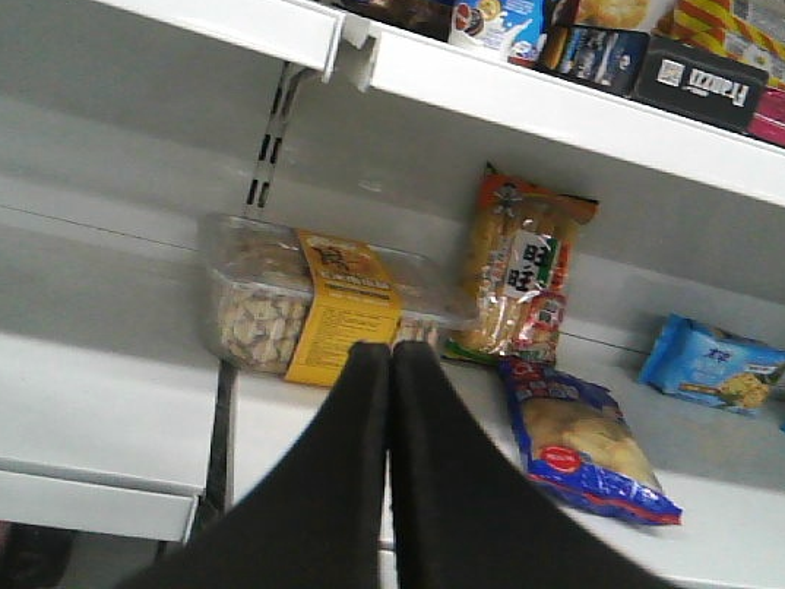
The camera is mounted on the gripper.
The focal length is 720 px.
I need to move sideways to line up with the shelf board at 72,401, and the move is 213 mm left.
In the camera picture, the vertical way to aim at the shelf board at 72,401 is down.
